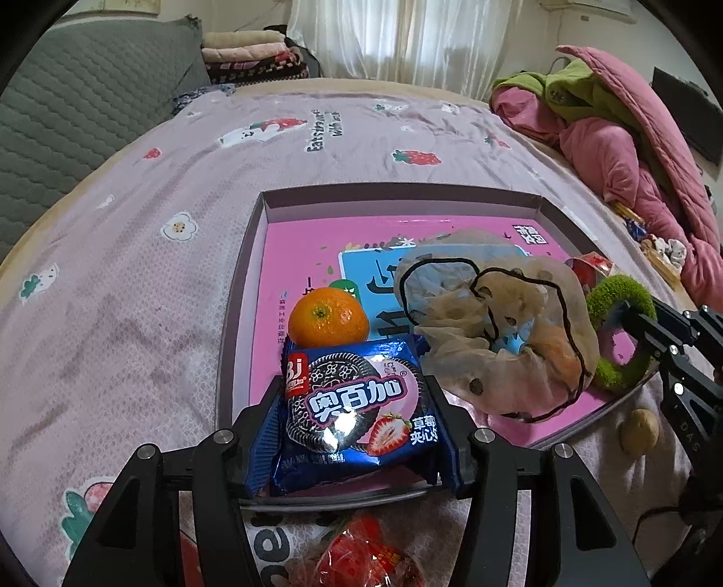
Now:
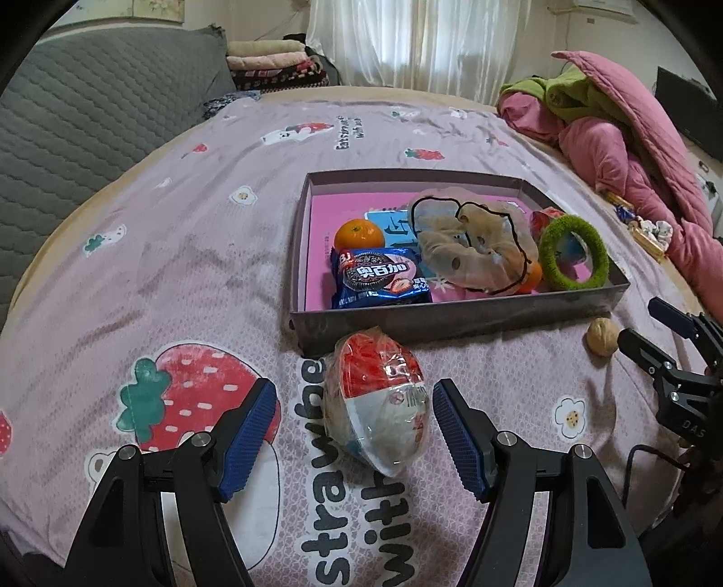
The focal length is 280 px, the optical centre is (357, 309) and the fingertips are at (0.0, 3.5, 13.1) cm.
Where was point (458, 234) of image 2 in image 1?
[477, 321]
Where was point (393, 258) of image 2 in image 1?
[379, 367]
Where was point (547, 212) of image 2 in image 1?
[592, 263]
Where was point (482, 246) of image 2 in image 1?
[514, 336]
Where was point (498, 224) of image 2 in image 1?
[538, 298]
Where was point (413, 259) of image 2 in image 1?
[413, 366]
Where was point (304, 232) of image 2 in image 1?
[247, 296]
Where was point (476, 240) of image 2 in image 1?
[505, 323]
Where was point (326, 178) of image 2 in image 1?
[288, 197]
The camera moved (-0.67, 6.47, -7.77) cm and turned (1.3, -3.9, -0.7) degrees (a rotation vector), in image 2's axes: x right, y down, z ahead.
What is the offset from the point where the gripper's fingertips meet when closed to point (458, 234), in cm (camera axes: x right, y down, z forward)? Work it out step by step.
In image 1: (477, 321)
Lens distortion: too large to triangulate
Estimated depth ≈ 20.0 cm
Right of the camera ≈ 7.8 cm
Down from the camera ≈ -5.8 cm
From the fingertips = (right, down, depth) - fingertips = (7.8, -5.8, 20.0) - (0.0, 3.5, 13.1) = (7.8, -9.3, 6.9) cm
Would closing now pinch that exact spot? no
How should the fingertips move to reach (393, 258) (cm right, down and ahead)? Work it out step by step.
In image 1: (379, 367)
Lens distortion: small
Corrected for the turn = (379, 367) rotated by (-1.3, 3.9, 0.7) degrees = (398, 375)
Disparity in y = 375 - 258 = 117 px
Pixels from centre = 375 - 309 = 66 px
Depth = (focal length · move down - pixels from centre · move ahead) / disparity = (280 · 6.47 - 66 · (-7.77)) / 117 = (1811.6 - (-512.82)) / 117 = 2324.42 / 117 = 19.9 cm
Right of the camera = (x - centre x) · depth / focal length = (393 - 357) · 19.9 / 280 = 2.6 cm
Down from the camera = (y - centre y) · depth / focal length = (258 - 309) · 19.9 / 280 = -3.6 cm
From the fingertips = (right, down, depth) - fingertips = (2.6, -3.6, 19.9) - (0.0, 3.5, 13.1) = (2.6, -7.1, 6.8) cm
Would closing now pinch that exact spot? no
